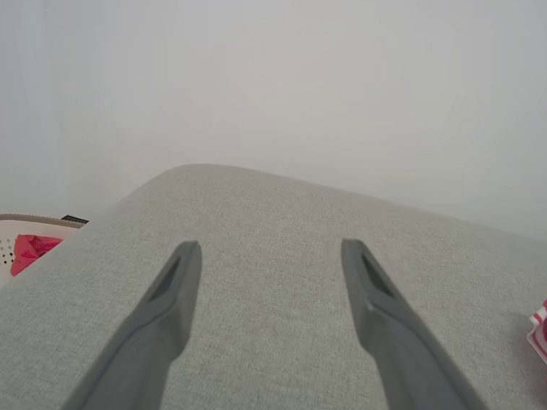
(1) So how far away from us is the surface at 250,332 in this picture in inches?
Solution: It's about 10.5 in away.
(2) Tell me the distance from the viewpoint to the surface at 54,196. Report lengths in inches.
Solution: Its depth is about 34.3 in.
(3) Camera-to-surface at 32,133 range in inches?
Solution: Approximately 29.0 in.
(4) the depth at the surface at 402,149 in inches?
Solution: Maybe 26.0 in.
